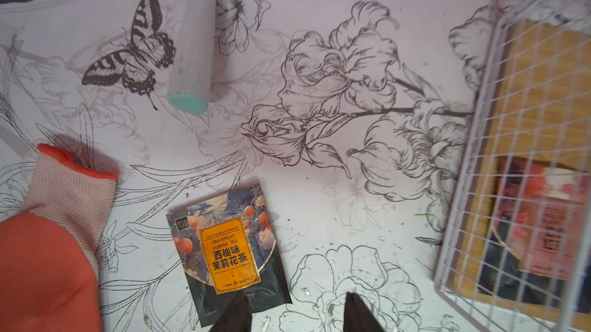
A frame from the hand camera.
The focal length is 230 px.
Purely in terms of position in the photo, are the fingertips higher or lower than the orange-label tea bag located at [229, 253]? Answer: Lower
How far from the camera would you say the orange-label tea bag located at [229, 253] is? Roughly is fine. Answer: 18 cm
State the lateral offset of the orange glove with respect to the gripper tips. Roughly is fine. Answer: Left by 21 cm
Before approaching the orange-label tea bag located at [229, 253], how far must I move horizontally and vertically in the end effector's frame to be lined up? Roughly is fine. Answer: Left by 5 cm; down by 4 cm
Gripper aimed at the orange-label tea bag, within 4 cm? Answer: No
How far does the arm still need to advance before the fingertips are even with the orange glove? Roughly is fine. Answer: 7 cm
